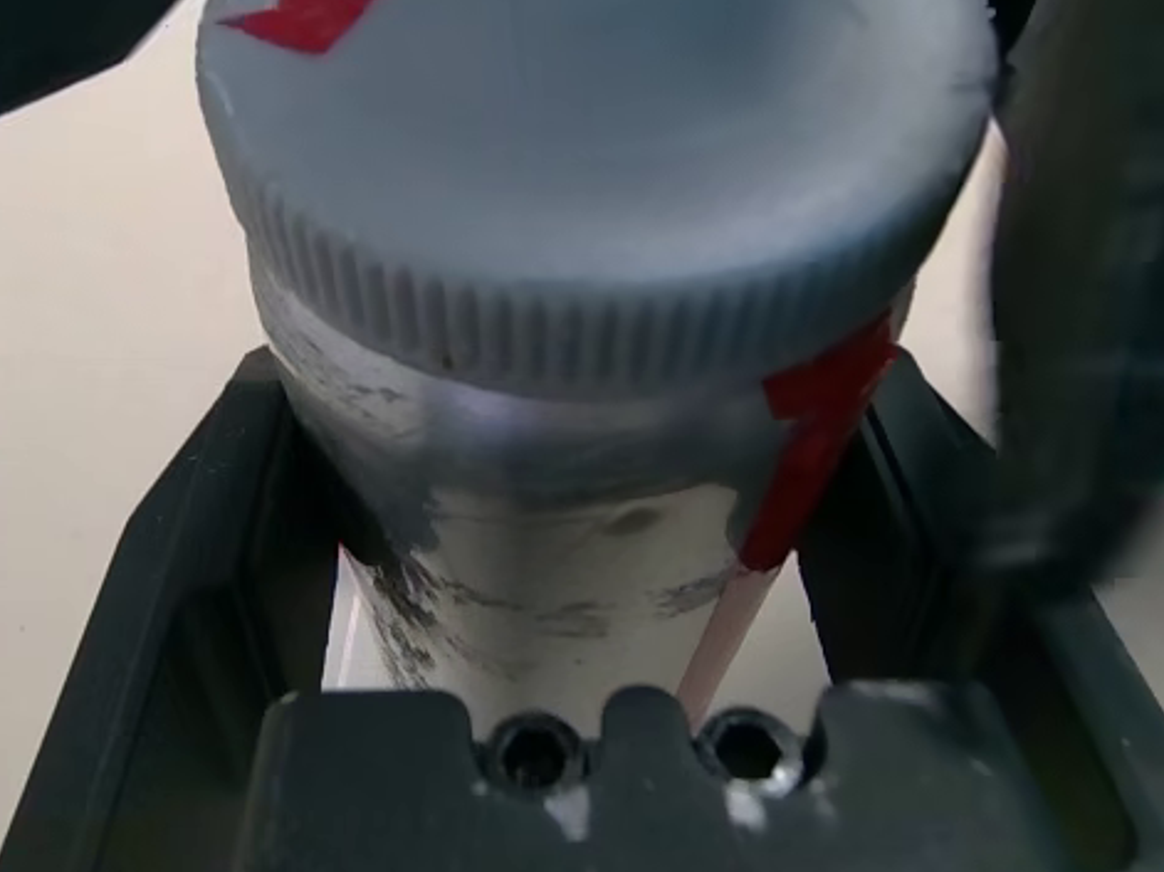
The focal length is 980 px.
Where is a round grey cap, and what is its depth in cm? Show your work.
Position in the image: (594, 97)
Edges: (205, 111), (993, 84)
Apparent size = √((993 - 205)² + (111 - 84)²) = 788 px
Real size ≈ 5.6 cm
Distance = focal length × real size / apparent size = 980 × 5.6 / 788 = 7.0 cm
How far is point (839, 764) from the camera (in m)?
0.06
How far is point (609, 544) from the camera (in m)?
0.08
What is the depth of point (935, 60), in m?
0.07
